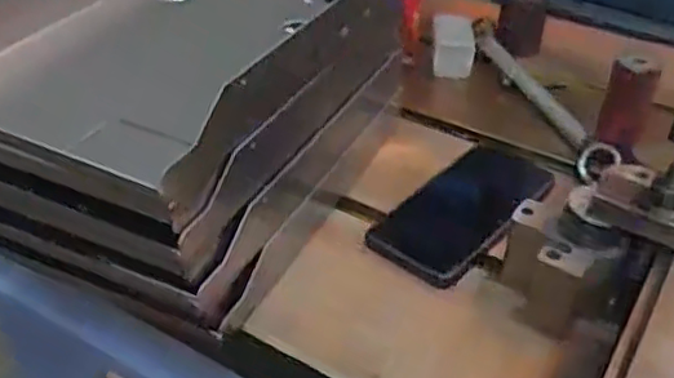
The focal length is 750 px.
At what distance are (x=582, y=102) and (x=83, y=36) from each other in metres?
0.50

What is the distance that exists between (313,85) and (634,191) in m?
0.22

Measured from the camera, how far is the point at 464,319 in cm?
51.7

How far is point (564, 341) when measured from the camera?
1.605 feet

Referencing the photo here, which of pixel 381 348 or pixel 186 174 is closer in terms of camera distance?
pixel 186 174

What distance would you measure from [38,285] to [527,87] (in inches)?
20.02

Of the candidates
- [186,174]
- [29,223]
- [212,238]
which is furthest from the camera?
[29,223]

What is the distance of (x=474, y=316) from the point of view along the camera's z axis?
0.52 metres

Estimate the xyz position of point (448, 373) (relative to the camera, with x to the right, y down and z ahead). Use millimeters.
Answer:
(72, 119, 484)

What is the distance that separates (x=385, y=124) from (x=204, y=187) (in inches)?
11.05

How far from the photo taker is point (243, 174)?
0.45m

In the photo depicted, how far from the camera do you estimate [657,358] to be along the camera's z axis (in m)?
0.39

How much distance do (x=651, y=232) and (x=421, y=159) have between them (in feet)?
0.80

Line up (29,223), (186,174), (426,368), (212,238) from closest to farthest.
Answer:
1. (186,174)
2. (212,238)
3. (426,368)
4. (29,223)

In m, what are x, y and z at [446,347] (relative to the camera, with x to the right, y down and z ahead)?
(0.073, 0.107, 0.504)

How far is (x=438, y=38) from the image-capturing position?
0.77 meters

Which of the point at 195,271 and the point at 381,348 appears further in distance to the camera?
the point at 381,348

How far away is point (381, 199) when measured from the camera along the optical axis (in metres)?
0.63

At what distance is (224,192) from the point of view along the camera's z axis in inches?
17.26

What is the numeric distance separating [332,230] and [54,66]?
9.42 inches

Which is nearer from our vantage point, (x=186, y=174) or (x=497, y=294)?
(x=186, y=174)

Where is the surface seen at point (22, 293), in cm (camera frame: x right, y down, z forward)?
(-29.0, 9.6, 69.5)

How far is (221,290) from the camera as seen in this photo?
47.0cm
